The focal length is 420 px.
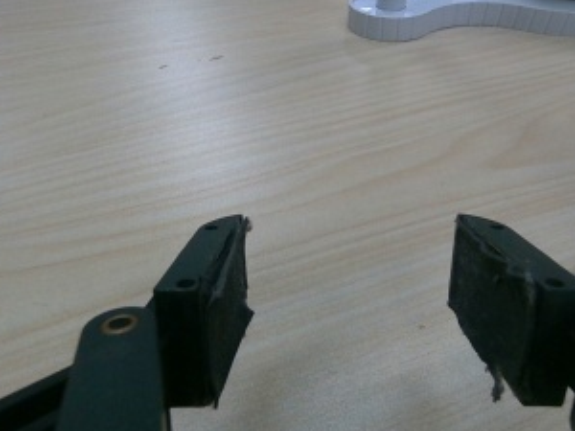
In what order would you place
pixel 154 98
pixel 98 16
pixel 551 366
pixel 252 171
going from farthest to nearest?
pixel 98 16, pixel 154 98, pixel 252 171, pixel 551 366

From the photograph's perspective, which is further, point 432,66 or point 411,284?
point 432,66

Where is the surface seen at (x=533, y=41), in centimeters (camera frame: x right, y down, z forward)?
(16.8, -11.9, 27.1)

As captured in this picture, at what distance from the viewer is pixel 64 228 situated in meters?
0.17

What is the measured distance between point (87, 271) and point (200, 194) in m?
0.05

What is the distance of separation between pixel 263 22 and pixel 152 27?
0.264 feet

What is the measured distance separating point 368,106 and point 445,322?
0.13 metres

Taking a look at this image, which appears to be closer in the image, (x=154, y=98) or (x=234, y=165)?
(x=234, y=165)

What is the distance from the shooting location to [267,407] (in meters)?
0.11

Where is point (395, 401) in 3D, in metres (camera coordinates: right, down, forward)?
(0.030, 0.051, 0.112)

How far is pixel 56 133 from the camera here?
214 millimetres

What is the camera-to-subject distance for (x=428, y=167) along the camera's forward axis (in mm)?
181

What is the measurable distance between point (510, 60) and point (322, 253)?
198 mm

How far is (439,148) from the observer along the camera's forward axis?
0.624ft

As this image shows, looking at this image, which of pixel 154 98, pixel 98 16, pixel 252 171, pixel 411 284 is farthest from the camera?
pixel 98 16

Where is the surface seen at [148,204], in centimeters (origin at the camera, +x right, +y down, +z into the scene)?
(-5.6, -0.5, 17.3)

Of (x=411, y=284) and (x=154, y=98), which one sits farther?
(x=154, y=98)

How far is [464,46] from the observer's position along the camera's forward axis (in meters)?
0.27

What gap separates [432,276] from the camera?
140 millimetres

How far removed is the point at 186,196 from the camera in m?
0.17

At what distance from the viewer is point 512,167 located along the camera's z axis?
0.18m

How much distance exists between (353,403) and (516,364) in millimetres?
54

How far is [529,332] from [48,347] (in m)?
0.13
